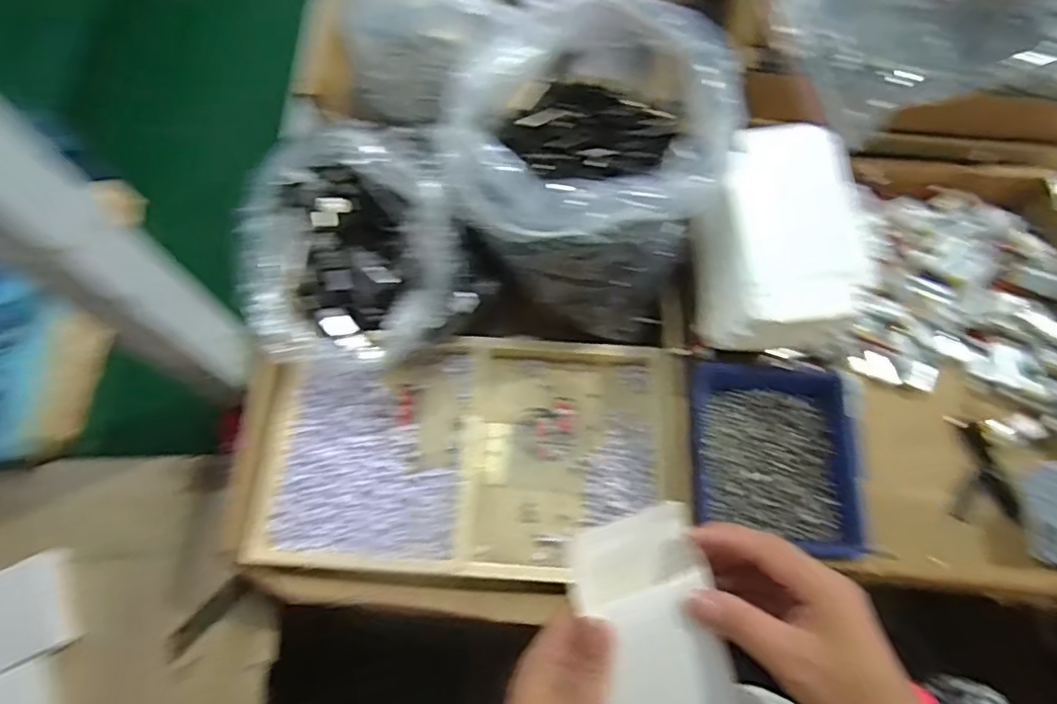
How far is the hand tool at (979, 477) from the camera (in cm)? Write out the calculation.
Opposite edges: (961, 419), (965, 520)
Physical span across the view: about 8.5 cm
Apparent span = sqrt((965 - 961)^2 + (520 - 419)^2) = 101 px
Focal length: about 610 px
Distance = focal length * physical span / apparent span = 610 * 8.5 / 101 = 51.3 cm
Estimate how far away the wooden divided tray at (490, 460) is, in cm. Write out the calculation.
Opposite edges: (260, 445), (686, 469)
Physical span across the view: about 35.5 cm
Apparent span = sqrt((686 - 260)^2 + (469 - 445)^2) = 427 px
Distance = focal length * physical span / apparent span = 610 * 35.5 / 427 = 50.7 cm
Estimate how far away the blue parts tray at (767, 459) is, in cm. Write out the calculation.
Opposite edges: (818, 369), (818, 557)
Physical span across the view: about 15.1 cm
Apparent span = 557 - 369 = 188 px
Distance = focal length * physical span / apparent span = 610 * 15.1 / 188 = 49.0 cm
